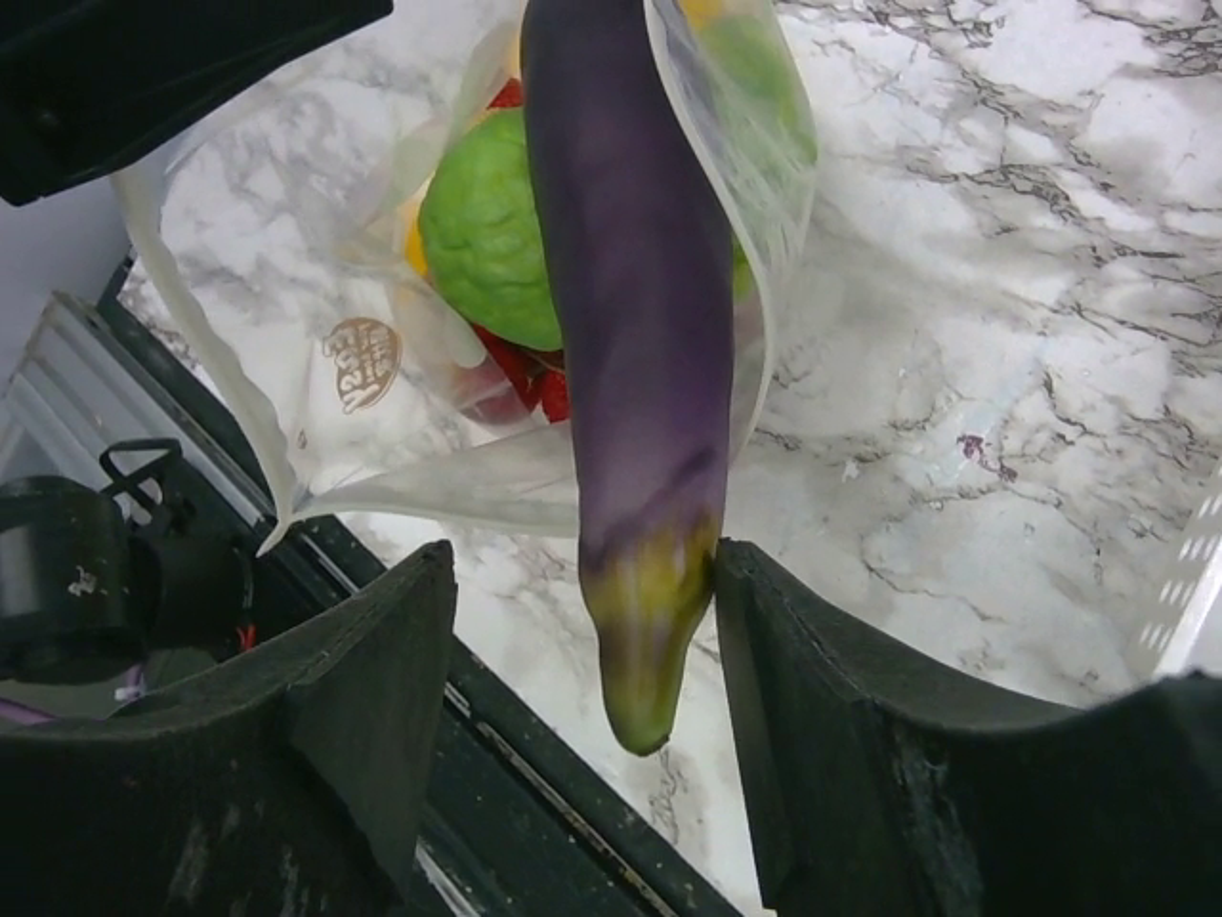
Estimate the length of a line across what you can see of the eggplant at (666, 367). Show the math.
True size ≈ 3.6 cm
Endpoints: (568, 380), (731, 360)
Apparent size = √((731 − 568)² + (380 − 360)²) = 164 px
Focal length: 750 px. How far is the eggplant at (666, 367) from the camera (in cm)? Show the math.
Distance = focal length × true size / apparent size = 750 × 3.6 / 164 = 16.5 cm
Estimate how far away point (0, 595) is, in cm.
30.3
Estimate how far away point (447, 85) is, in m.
0.418
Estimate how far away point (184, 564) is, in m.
0.389
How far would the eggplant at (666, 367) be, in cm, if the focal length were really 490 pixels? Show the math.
Distance = focal length × true size / apparent size = 490 × 3.6 / 164 = 10.8 cm
